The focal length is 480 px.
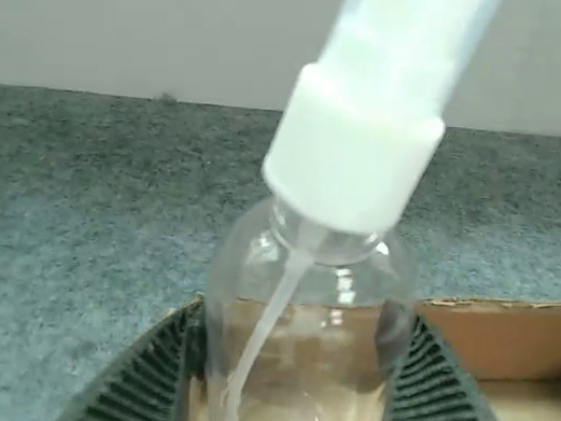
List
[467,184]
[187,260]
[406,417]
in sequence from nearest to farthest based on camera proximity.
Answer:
[406,417] < [187,260] < [467,184]

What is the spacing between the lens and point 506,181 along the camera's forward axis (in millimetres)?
281

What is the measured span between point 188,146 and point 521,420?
0.200m

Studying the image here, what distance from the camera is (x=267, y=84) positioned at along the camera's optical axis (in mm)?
300

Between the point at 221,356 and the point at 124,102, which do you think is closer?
the point at 221,356

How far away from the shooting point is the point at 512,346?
0.536 ft

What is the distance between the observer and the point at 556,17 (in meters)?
0.281

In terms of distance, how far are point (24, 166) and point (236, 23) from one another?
136mm

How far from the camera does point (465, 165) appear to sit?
288mm

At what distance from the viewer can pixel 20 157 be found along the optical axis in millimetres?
245

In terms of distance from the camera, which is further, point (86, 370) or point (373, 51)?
point (86, 370)

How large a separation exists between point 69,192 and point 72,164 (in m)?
0.022

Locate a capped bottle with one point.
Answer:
(303, 283)

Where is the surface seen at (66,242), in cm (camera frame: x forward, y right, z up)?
(20.7, -9.1, -1.4)

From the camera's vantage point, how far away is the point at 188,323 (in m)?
0.106

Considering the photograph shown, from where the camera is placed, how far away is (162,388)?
8.9cm

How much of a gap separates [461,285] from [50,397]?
0.551 feet

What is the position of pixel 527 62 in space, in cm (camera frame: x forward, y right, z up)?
(29.8, 15.0, 9.0)
